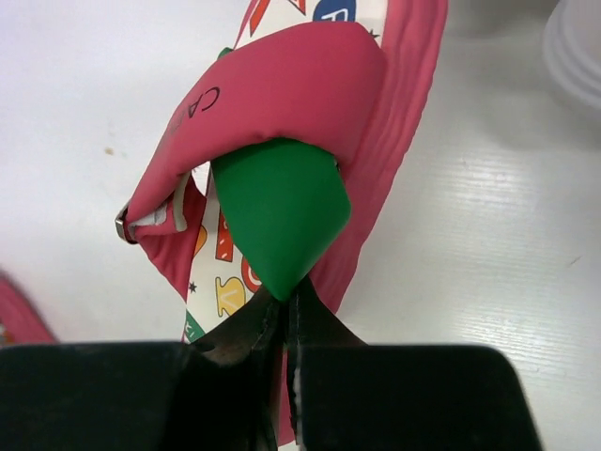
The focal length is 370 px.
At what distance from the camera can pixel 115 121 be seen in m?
0.328

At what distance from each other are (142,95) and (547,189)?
12.72 inches

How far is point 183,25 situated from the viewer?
0.304m

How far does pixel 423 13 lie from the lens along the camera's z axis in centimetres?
13.1

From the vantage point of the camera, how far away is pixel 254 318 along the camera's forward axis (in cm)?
9.2

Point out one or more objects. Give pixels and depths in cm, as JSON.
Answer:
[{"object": "pink strap", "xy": [283, 88], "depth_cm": 11.8}]

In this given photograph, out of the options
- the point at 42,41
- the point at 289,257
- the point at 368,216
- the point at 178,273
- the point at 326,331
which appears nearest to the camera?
the point at 326,331

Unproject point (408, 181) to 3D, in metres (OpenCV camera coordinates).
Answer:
(0.076, -0.033, 0.268)

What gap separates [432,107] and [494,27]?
0.063 meters

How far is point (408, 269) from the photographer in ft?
0.894

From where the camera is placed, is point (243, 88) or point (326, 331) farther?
point (243, 88)

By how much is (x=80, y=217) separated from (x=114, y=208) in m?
0.040

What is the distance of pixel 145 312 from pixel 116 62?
0.223 m

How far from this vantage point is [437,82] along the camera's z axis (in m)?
0.258

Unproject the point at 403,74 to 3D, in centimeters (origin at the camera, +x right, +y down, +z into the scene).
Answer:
(3.5, -5.4, 13.0)

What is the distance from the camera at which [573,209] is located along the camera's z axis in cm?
24.2

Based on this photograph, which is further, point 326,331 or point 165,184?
point 165,184

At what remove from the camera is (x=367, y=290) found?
0.281m
